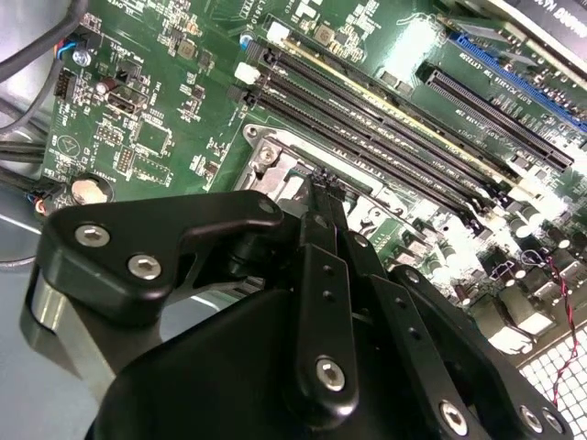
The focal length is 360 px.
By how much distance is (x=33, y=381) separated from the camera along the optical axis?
240mm

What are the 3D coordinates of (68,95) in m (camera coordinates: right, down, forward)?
(-0.113, -0.062, 0.182)

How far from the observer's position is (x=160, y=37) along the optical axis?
0.166 m

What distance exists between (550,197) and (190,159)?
20.2 centimetres

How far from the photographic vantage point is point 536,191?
0.655 ft

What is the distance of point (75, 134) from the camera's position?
19.4cm

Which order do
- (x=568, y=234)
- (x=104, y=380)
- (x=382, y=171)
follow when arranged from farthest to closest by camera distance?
(x=568, y=234) > (x=382, y=171) > (x=104, y=380)

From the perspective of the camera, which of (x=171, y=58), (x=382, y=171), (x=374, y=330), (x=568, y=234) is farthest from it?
(x=568, y=234)

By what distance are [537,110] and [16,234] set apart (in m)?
0.293

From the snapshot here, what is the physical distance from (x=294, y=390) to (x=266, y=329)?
0.017 m

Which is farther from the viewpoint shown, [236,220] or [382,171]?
[382,171]

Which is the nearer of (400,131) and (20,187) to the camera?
(400,131)

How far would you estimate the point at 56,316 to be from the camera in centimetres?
7.2

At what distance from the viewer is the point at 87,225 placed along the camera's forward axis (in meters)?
0.074

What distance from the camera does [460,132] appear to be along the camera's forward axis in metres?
0.184

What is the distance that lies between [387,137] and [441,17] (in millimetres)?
58

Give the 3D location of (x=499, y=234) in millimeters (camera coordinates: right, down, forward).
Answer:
(124, 10, 216)

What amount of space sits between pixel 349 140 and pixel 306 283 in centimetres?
11.8

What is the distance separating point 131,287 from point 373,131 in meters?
0.147

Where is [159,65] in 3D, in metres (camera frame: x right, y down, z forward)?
(-0.064, -0.073, 0.173)

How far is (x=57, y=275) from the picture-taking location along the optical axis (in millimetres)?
68

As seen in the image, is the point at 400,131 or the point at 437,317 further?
the point at 400,131

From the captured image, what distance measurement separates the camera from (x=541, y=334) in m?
0.218
